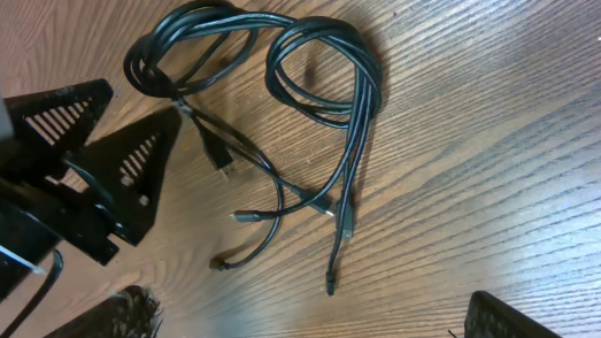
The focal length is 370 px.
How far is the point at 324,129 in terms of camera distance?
0.280m

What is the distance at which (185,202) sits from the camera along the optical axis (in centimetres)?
39.7

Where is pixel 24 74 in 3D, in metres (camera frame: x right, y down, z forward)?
(-0.331, -0.114, 0.459)

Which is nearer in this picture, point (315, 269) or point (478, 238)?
point (478, 238)

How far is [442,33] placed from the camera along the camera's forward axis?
0.709 ft

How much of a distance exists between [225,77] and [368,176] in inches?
5.55

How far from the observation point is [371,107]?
0.807 feet

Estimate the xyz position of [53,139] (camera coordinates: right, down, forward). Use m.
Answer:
(-0.176, -0.021, 0.271)

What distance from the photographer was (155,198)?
0.803 ft

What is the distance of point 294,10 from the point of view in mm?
257

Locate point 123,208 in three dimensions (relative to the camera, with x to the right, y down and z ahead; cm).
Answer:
(-10.2, 2.3, 21.8)

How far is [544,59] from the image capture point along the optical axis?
0.196 meters

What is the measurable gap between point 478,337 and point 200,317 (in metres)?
0.444

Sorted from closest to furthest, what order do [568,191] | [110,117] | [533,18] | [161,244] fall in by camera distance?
[533,18] → [568,191] → [110,117] → [161,244]

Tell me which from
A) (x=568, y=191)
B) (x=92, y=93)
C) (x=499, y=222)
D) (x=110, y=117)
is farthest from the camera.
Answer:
(x=110, y=117)

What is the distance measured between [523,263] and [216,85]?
267 millimetres

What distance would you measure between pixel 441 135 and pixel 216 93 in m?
0.186

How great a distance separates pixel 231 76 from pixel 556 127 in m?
0.230

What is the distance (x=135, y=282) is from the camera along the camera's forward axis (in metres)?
0.520

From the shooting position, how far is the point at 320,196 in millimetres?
297

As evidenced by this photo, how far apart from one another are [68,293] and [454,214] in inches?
26.69

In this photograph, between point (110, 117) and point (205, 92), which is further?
point (110, 117)

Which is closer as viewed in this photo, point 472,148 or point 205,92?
point 472,148
